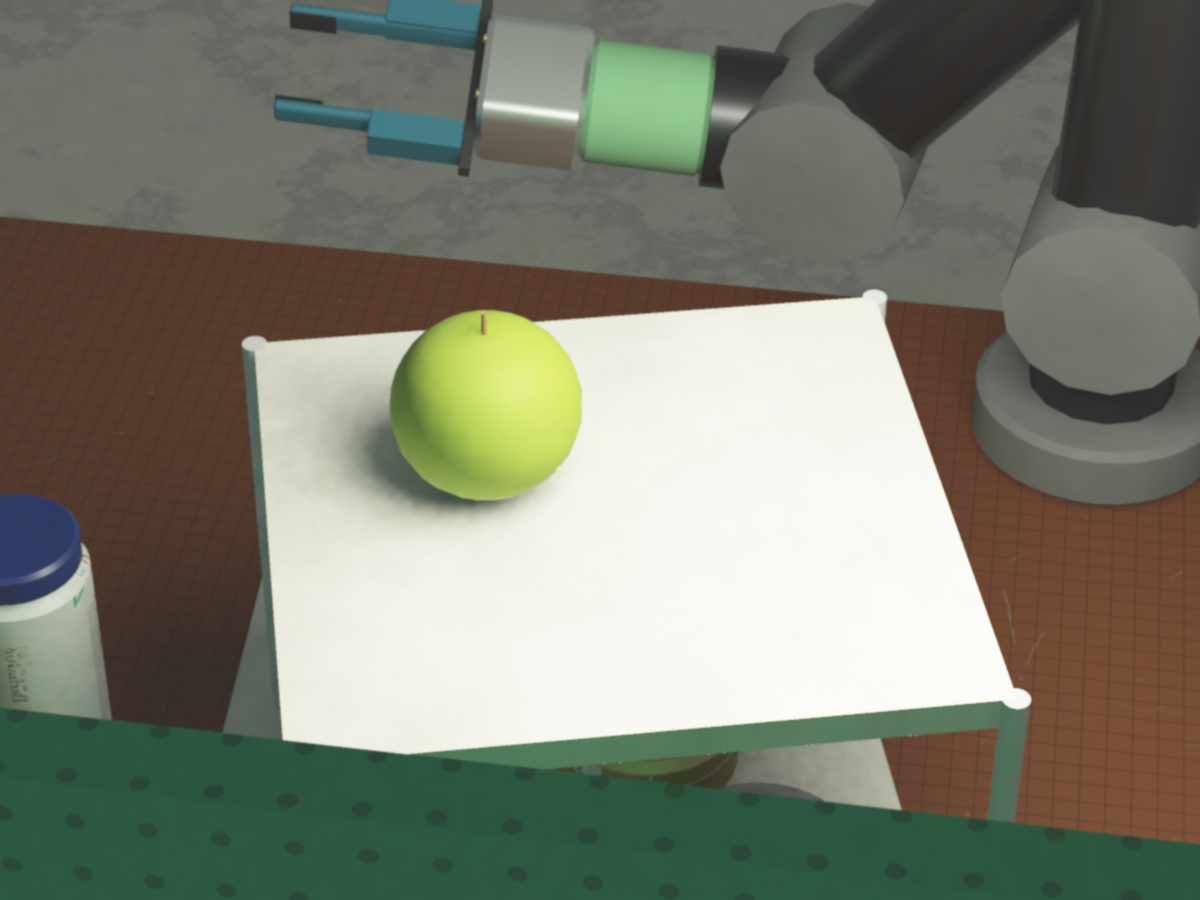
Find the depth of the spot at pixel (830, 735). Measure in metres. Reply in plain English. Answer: 1.10 metres, roughly.
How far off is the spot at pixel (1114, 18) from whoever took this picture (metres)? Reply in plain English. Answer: About 1.39 metres.
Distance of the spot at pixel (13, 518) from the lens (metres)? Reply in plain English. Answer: The spot at pixel (13, 518) sits about 1.28 metres away.
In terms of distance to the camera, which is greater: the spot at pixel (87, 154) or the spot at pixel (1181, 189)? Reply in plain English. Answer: That would be the spot at pixel (87, 154).
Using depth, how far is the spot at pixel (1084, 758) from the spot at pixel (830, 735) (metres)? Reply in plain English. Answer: Somewhere around 0.32 metres.
